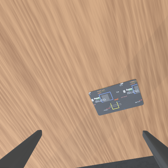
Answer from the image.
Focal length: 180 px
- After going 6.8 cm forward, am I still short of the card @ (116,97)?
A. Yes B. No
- A
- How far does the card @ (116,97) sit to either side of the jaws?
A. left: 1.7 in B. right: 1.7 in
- B
